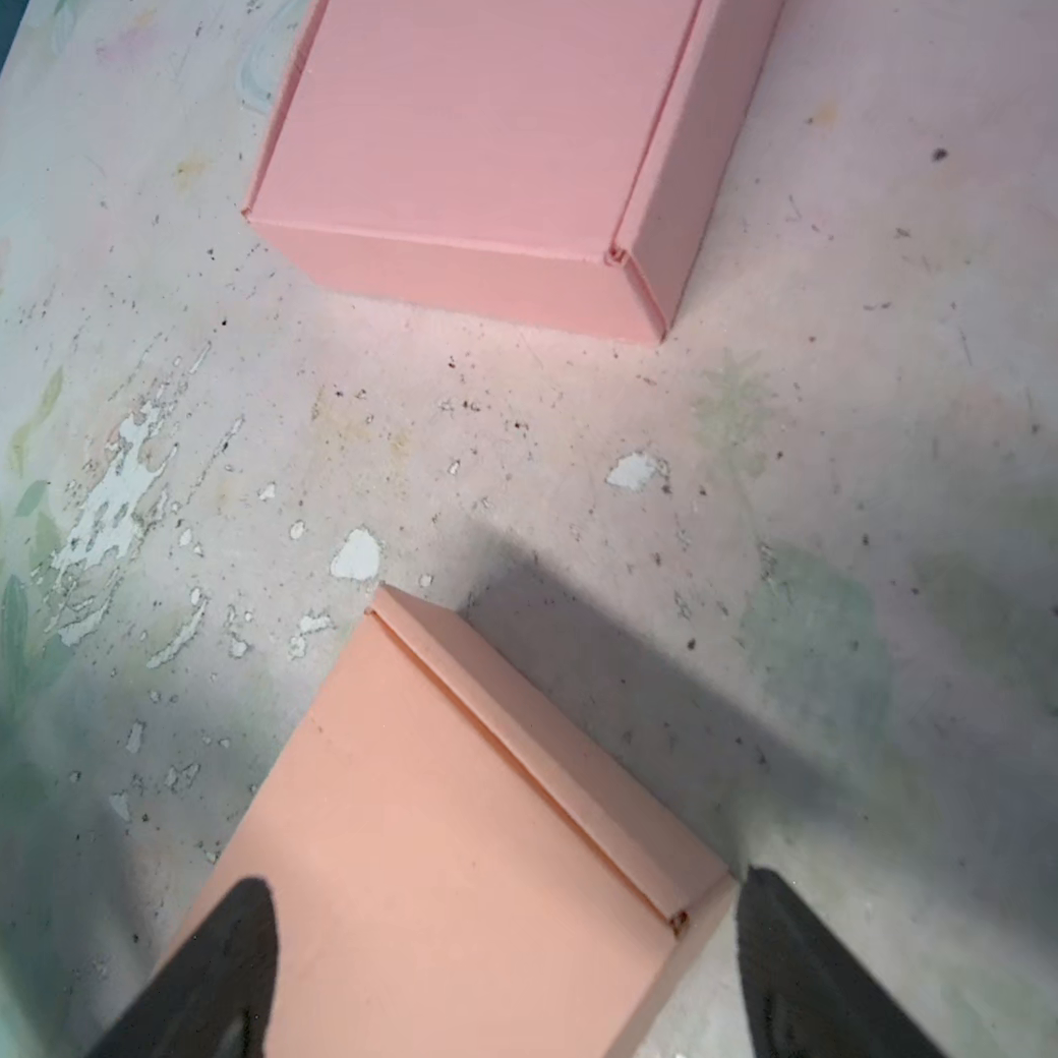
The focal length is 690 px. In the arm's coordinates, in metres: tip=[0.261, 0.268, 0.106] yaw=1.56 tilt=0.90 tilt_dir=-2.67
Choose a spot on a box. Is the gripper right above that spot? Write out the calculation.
Box: at (528, 58)
Spot straight below the gripper: (621, 856)
Error right in the image ≈ -0.011 m
Error up in the image ≈ 0.192 m
Image right, in the arm's axes = (cos(yaw), sin(yaw)) = (cos(1.56), sin(1.56)) = (0.011, 1.000)
Image up, in the arm's axes = (-sin(yaw), cos(yaw)) = (-1.000, 0.011)
Move = error right × image right + error up × image up = -0.011 × (0.011, 1.000) + 0.192 × (-1.000, 0.011) = (-0.192, -0.009) m
Goal = tip + move = (0.261, 0.268) + (-0.192, -0.009) = (0.069, 0.259) m
Distance to move = √((-0.192)² + (-0.009)²) = 0.192 m
Lined up (within 0.02 m)? 0.192 ≥ 0.02, so no
